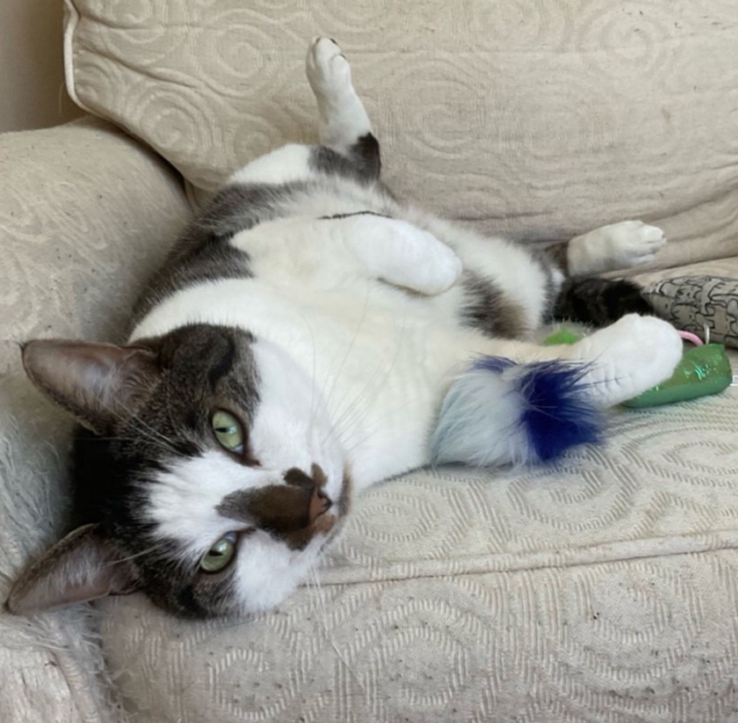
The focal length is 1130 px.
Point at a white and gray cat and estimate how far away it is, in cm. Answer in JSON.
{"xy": [302, 369], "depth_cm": 63.4}
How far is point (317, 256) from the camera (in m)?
0.692
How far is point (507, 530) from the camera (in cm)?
56.7
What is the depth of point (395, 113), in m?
0.848
